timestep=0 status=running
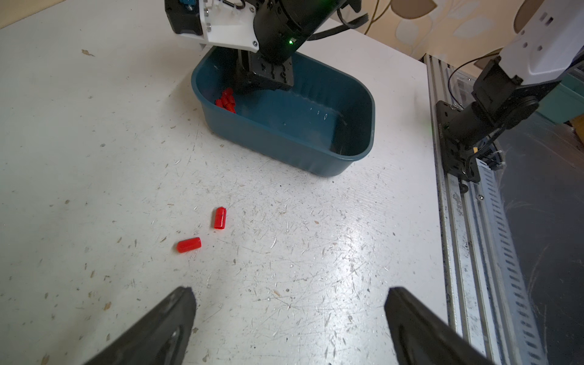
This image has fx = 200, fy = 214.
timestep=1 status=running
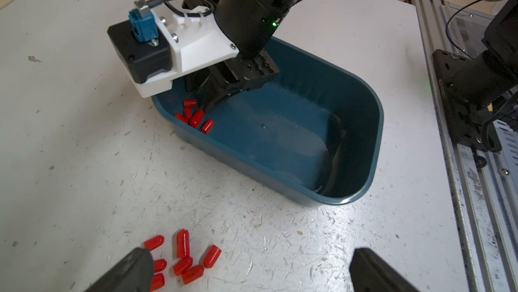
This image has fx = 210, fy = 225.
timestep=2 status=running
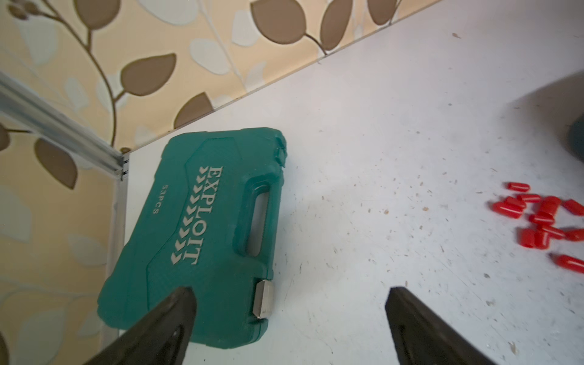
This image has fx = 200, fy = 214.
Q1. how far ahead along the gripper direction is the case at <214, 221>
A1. about 13.0 cm

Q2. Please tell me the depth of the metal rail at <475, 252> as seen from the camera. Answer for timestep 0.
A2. about 30.9 cm

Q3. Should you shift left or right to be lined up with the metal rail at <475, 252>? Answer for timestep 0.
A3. right

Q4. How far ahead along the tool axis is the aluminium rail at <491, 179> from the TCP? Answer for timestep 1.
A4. about 17.6 cm

